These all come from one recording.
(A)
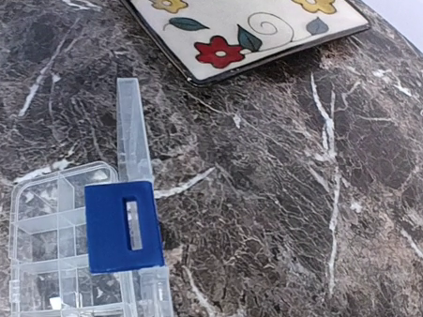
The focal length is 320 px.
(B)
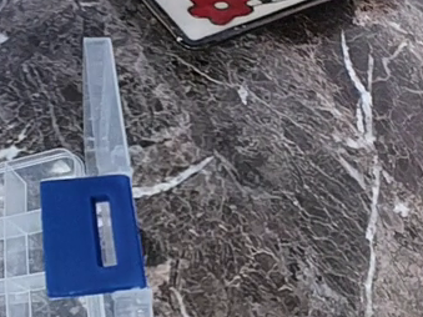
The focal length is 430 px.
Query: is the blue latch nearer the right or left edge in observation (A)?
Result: Left.
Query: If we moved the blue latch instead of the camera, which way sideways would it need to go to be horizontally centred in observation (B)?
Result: Right.
